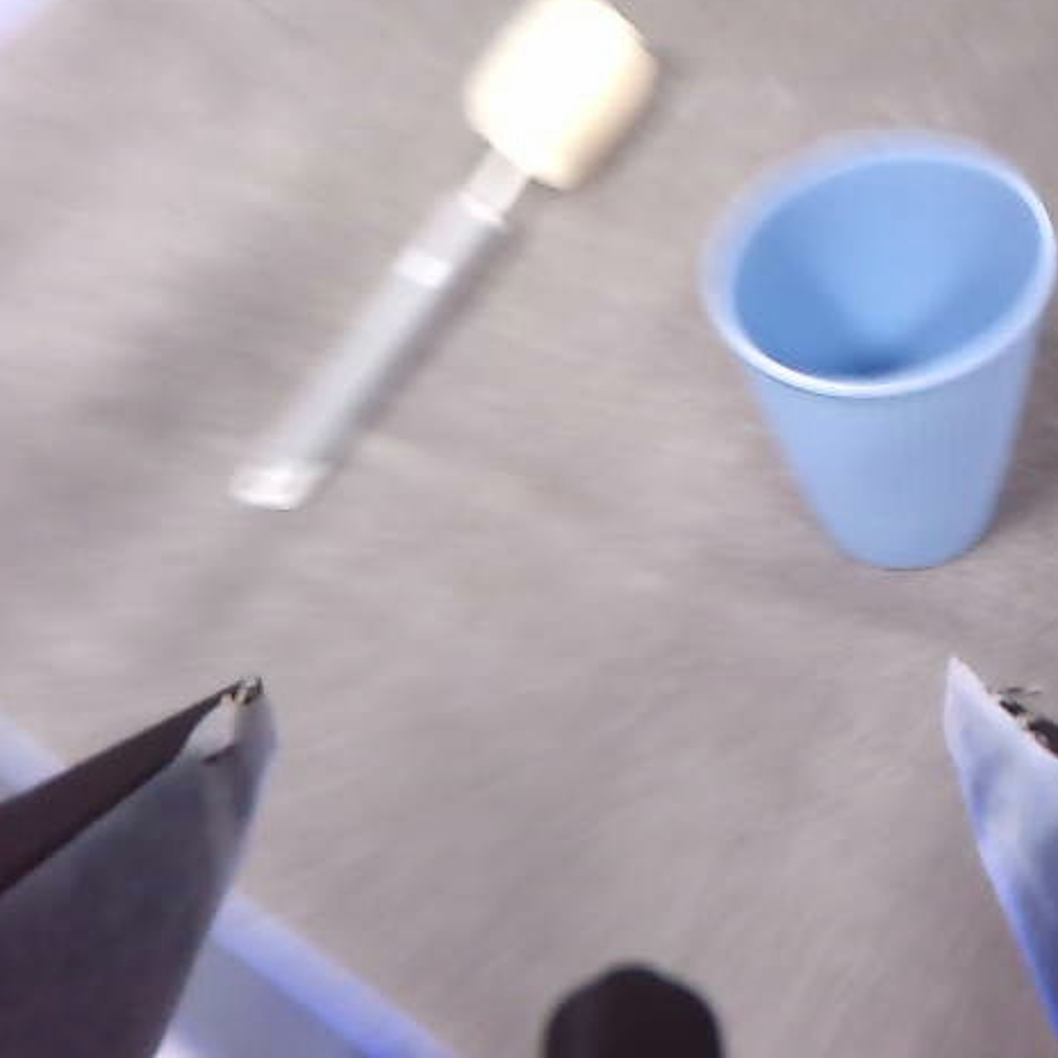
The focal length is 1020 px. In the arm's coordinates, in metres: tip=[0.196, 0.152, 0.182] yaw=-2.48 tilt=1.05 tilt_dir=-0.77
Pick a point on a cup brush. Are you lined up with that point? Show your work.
Cup brush: pixel (467, 215)
Where the gripper would land, going straight down: (771, 1015)
Error right in the image ≈ -0.107 m
Error up in the image ≈ 0.335 m
Image right, in the arm's axes = (cos(yaw), sin(yaw)) = (cos(-2.48), sin(-2.48)) = (-0.789, -0.614)
Image up, in the arm's axes = (-sin(yaw), cos(yaw)) = (0.614, -0.789)
Move = error right * image right + error up * image up = -0.107 * (-0.789, -0.614) + 0.335 * (0.614, -0.789) = (0.290, -0.199) m
Goal = tip + move = (0.196, 0.152) + (0.290, -0.199) = (0.486, -0.047) m
Length of the move = sqrt(0.290^2 + (-0.199)^2) = 0.352 m
Lined up (within 0.02 m)? 0.352 >= 0.02, so no
